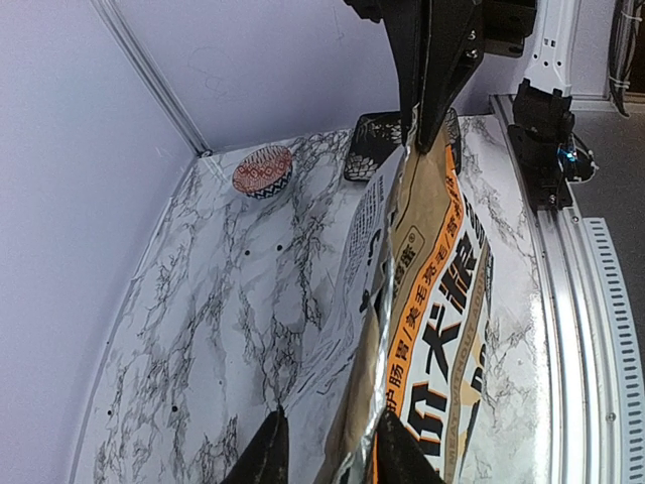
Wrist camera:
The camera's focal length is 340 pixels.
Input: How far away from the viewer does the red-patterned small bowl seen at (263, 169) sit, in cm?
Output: ~63.1 cm
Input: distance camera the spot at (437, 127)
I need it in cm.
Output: ~14.9 cm
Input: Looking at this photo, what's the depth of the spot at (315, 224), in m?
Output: ~0.547 m
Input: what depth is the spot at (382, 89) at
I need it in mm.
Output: ~644 mm
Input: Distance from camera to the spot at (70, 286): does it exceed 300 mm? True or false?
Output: true
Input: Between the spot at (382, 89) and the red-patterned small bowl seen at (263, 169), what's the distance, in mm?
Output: ~296 mm
